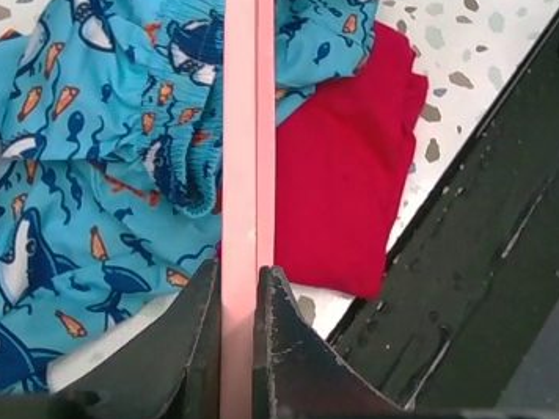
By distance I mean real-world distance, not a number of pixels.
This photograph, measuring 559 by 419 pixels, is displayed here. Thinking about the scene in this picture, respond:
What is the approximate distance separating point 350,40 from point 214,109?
116mm

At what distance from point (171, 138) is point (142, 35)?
0.070m

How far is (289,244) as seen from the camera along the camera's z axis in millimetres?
407

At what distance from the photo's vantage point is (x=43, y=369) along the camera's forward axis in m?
0.359

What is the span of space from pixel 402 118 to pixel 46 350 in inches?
11.08

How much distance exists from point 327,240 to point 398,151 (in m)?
0.083

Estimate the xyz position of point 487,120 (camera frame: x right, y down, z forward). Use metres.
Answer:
(0.164, -0.071, 0.477)

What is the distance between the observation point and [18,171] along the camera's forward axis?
380 mm

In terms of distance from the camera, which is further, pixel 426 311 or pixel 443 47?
pixel 443 47

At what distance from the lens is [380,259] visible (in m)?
0.418

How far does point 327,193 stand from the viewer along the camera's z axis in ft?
1.381

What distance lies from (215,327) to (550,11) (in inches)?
19.88

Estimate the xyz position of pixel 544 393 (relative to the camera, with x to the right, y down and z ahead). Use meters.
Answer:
(0.182, 0.125, 0.427)

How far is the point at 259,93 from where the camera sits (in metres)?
0.128

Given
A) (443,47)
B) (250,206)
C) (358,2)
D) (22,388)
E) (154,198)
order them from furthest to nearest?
(443,47) > (358,2) > (154,198) > (250,206) > (22,388)

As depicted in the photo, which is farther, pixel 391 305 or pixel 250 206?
pixel 391 305

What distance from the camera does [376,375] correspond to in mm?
86

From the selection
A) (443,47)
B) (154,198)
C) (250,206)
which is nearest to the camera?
(250,206)

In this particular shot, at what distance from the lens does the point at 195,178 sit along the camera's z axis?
337 mm

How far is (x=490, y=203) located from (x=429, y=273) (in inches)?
2.91

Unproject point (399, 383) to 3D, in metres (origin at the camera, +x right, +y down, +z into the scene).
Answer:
(0.080, 0.115, 0.413)

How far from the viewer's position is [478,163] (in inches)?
18.17

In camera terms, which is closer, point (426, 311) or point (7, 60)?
point (7, 60)
